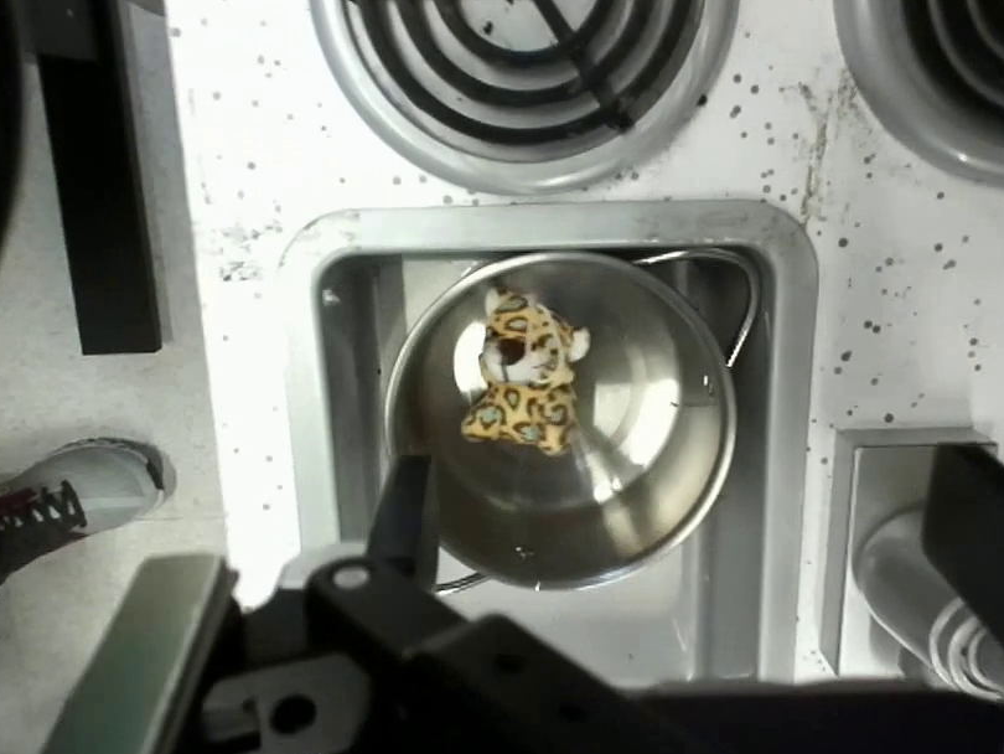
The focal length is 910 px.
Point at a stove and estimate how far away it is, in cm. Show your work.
Pixel: (526, 45)
Opposite edges: (327, 61), (722, 61)
Size in the image = 722 - 327 = 395 px
Real size: about 12.0 cm
Depth = focal length * real size / size in the image = 910 * 12.0 / 395 = 27.6 cm
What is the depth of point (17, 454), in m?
0.922
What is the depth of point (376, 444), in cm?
32.7
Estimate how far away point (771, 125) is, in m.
0.293
